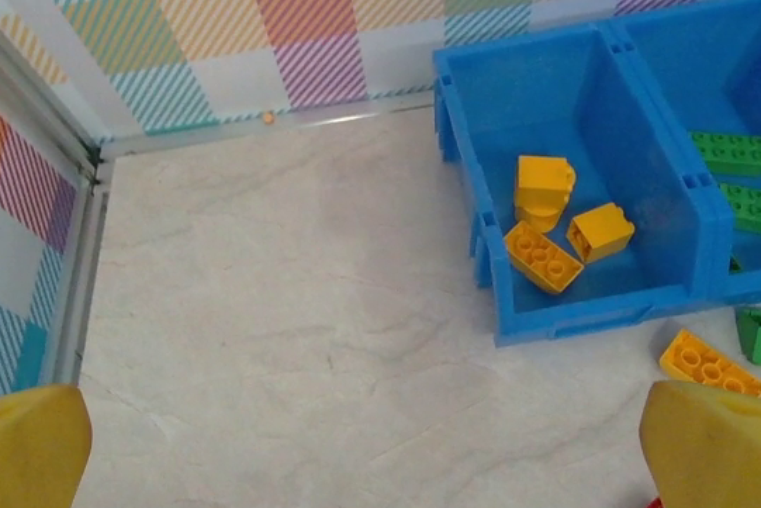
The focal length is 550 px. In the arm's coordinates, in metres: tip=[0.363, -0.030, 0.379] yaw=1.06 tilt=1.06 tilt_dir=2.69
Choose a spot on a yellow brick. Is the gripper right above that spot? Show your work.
Yellow brick: at (599, 231)
Spot straight below the gripper: below the image
Gap right in the image ≈ 0.165 m
Gap up in the image ≈ 0.213 m
Image right, in the arm's axes = (cos(yaw), sin(yaw)) = (cos(1.06), sin(1.06)) = (0.489, 0.872)
Image up, in the arm's axes = (-sin(yaw), cos(yaw)) = (-0.872, 0.489)
Move = gap right × image right + gap up × image up = 0.165 × (0.489, 0.872) + 0.213 × (-0.872, 0.489) = (-0.105, 0.248) m
Target = tip + move = (0.363, -0.030) + (-0.105, 0.248) = (0.258, 0.218) m
Distance to move = √((-0.105)² + 0.248²) = 0.269 m
Lined up (within 0.02 m)? 0.269 ≥ 0.02, so no
